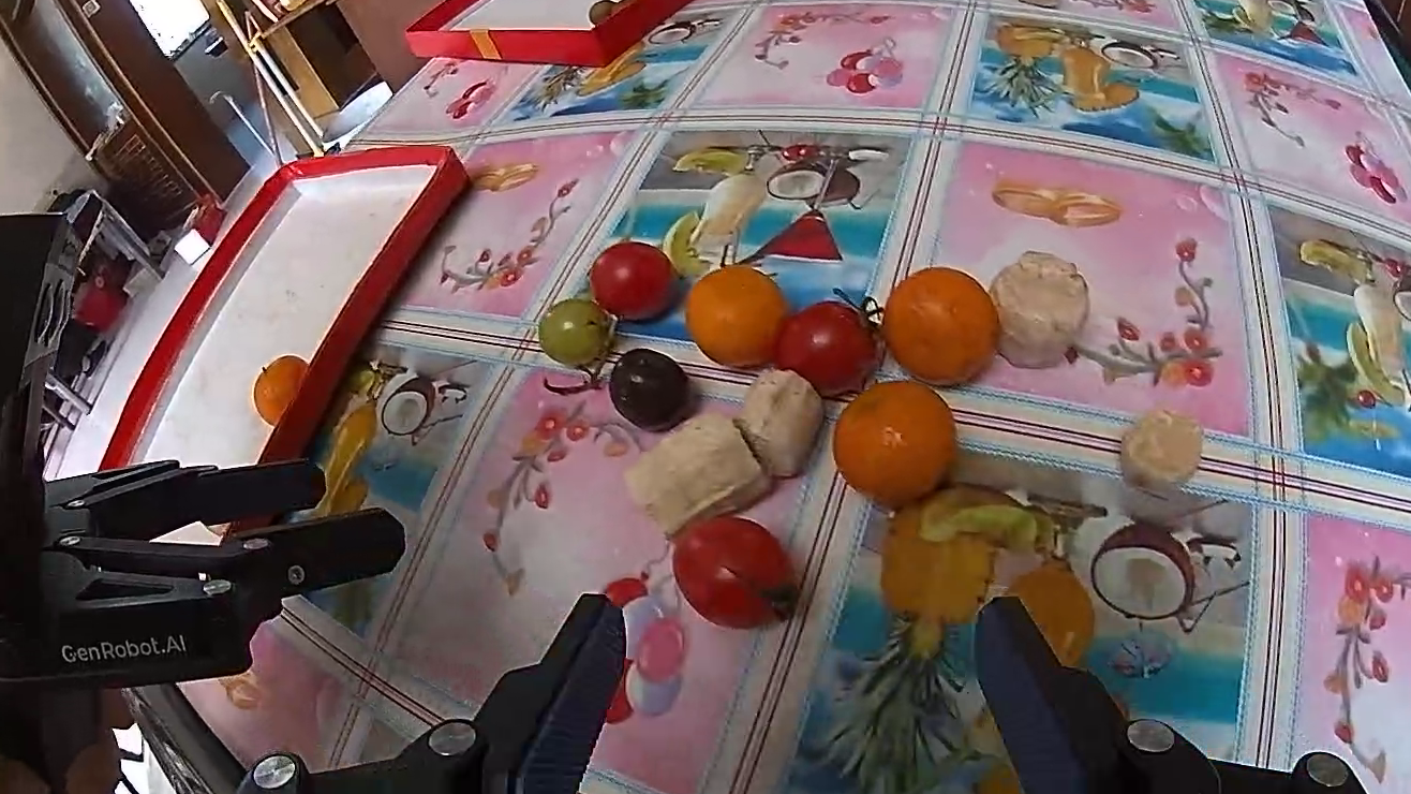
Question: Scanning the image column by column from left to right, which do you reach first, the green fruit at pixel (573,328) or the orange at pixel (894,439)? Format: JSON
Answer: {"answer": "the green fruit"}

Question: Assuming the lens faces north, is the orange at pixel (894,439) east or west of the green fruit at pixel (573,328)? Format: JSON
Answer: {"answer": "east"}

